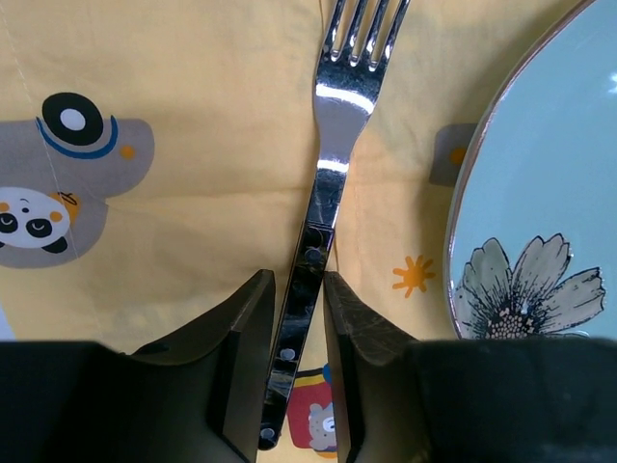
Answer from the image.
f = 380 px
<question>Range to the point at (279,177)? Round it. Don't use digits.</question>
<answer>Fourteen centimetres.</answer>
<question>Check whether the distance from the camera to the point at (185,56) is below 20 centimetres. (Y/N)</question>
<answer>Y.</answer>
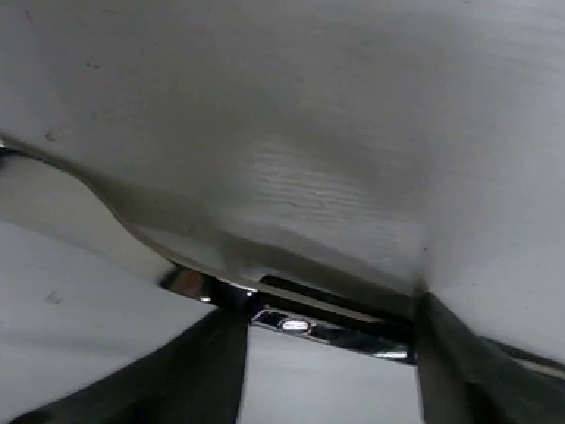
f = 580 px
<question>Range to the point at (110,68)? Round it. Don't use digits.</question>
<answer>Ten centimetres.</answer>
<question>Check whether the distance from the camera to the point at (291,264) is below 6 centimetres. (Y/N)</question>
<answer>N.</answer>
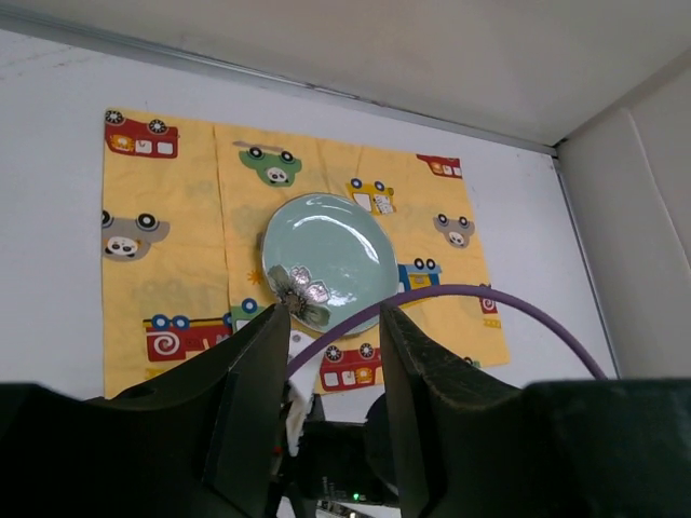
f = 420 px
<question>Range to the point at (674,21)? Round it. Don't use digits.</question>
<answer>Sixty-six centimetres.</answer>
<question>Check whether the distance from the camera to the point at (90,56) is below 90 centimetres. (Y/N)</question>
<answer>Y.</answer>
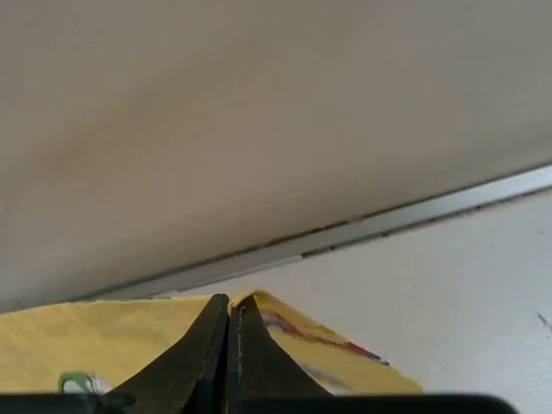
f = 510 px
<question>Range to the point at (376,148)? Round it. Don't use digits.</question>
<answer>Forty-eight centimetres.</answer>
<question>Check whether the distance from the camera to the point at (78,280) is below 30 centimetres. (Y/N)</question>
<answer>N.</answer>
